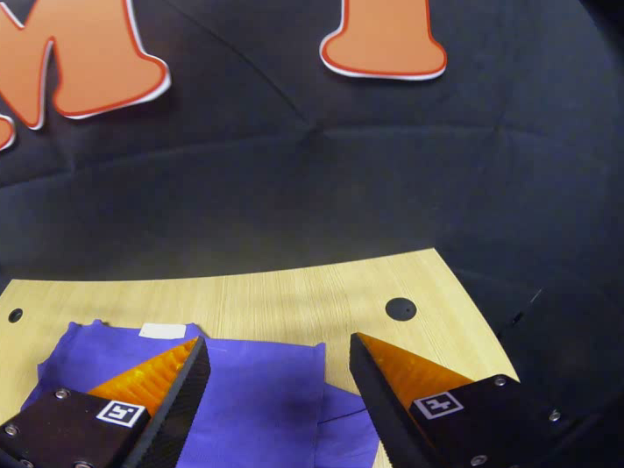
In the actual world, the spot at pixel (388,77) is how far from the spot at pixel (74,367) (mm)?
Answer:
642 millimeters.
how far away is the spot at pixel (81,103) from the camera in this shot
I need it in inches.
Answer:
7.6 inches.
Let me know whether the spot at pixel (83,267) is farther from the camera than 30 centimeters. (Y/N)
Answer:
Y.
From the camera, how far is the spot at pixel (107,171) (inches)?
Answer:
10.8 inches.
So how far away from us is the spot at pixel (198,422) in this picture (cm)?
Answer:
25.9 centimeters.
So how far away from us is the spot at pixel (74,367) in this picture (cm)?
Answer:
28.0 centimeters.
